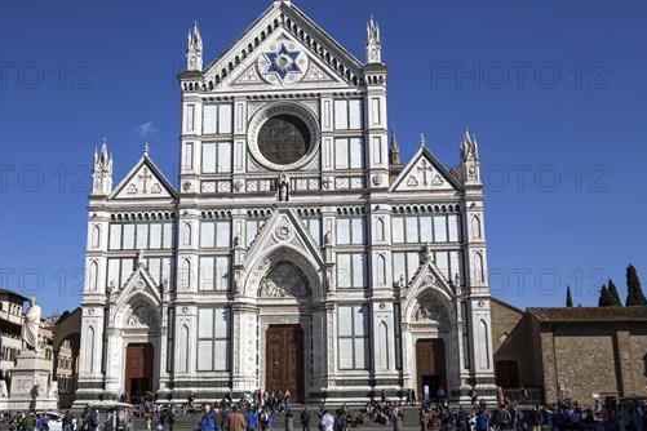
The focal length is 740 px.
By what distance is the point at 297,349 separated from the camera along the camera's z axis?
1646 inches

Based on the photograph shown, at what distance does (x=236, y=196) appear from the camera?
42.7m

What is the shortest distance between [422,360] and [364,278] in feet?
18.2

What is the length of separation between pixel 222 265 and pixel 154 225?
188 inches

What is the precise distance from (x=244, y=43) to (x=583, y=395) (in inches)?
1126

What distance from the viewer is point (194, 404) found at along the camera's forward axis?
1554 inches

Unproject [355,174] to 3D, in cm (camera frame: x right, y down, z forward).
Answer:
(188, -237, 4295)

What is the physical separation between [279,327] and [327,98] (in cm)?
1382

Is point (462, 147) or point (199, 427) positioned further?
point (462, 147)

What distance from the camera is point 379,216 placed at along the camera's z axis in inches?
1651

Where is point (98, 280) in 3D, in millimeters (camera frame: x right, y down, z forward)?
(-12817, 3719, 41612)

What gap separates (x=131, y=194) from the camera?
142 ft

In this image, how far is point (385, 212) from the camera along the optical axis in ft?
138

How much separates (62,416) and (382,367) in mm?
16793

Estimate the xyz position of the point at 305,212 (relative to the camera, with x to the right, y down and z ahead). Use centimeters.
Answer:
(-105, -19, 4258)

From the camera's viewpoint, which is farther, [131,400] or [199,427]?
[131,400]

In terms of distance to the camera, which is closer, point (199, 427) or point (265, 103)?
point (199, 427)

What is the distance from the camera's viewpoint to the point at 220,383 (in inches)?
1584

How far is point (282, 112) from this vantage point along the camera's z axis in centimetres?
4471

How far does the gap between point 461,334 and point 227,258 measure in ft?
45.1

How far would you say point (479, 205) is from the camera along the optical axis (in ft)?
138
